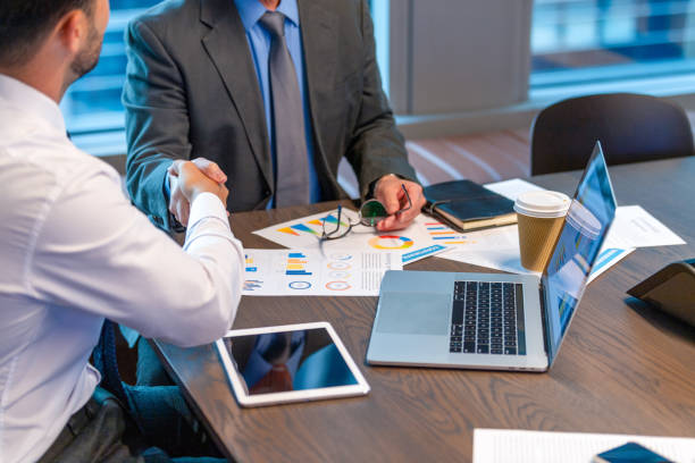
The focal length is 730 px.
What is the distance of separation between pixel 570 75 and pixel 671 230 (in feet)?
9.46

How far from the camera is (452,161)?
3414 mm

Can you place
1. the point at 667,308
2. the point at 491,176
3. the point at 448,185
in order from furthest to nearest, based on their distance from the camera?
the point at 491,176
the point at 448,185
the point at 667,308

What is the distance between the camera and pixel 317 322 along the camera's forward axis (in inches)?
48.1

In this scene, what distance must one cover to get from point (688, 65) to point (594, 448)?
13.5ft

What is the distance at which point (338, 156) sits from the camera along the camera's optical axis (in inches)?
82.7

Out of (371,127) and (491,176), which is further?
(491,176)

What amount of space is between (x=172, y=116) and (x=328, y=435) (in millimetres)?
1083

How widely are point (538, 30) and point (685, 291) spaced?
3.16 meters

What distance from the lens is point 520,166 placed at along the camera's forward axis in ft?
11.0

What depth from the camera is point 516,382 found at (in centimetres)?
105

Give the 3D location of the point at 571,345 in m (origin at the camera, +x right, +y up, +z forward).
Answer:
(0.35, -0.18, 1.15)

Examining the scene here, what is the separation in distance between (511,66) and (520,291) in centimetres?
277

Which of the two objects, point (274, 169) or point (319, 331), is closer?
point (319, 331)

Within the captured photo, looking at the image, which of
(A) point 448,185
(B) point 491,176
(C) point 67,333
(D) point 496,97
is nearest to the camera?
(C) point 67,333

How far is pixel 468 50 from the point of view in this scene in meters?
3.71

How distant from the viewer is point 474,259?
1.45 metres

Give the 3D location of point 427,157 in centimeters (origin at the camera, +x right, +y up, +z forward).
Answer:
(38, 36, 348)

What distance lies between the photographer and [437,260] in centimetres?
145

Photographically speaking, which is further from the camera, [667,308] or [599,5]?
[599,5]

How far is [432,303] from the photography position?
126cm

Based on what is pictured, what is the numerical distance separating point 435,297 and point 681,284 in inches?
15.7

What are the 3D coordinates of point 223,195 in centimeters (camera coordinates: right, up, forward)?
(-23, 7, 137)
